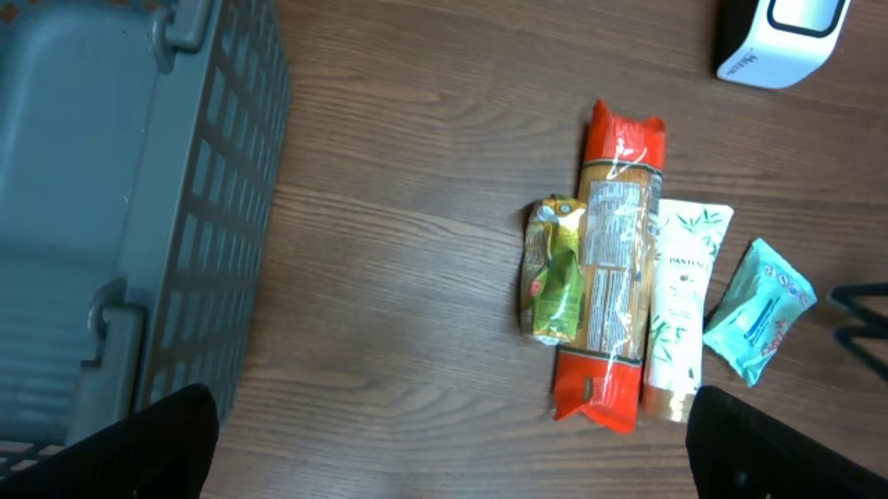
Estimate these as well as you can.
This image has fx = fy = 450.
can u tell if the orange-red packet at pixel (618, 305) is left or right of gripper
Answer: right
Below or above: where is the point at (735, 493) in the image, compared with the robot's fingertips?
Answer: below
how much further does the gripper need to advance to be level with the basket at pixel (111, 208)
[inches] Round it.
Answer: 12in
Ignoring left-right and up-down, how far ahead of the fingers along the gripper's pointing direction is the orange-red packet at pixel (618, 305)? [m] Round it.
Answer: 0.27m
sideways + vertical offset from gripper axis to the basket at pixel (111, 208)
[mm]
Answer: left by 293mm; down by 67mm
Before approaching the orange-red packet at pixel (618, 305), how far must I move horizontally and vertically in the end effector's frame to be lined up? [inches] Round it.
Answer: right by 6in; down by 6in
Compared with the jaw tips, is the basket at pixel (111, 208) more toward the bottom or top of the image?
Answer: top
